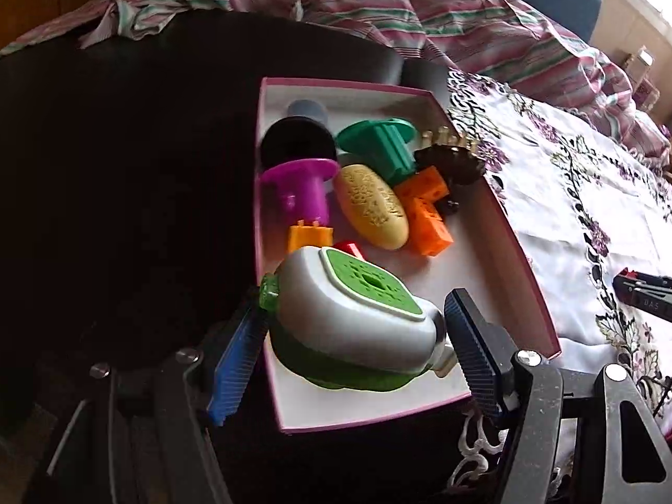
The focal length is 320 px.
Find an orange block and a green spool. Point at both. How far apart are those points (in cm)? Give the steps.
Orange block: pixel (425, 206), depth: about 23.8 cm
Green spool: pixel (381, 144), depth: about 25.7 cm
Difference across the image: about 6.0 cm
Depth difference = 25.7 - 23.8 = 1.9 cm
Straight-line distance = sqrt(difference across the image^2 + depth difference^2) = sqrt(6.0^2 + 1.9^2) = 6.3 cm
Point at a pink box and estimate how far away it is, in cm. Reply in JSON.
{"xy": [522, 259], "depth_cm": 22.2}
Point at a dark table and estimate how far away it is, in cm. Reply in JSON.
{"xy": [98, 180], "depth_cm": 21.6}
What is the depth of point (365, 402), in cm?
16.3
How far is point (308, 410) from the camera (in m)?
0.154
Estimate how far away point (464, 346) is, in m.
0.089
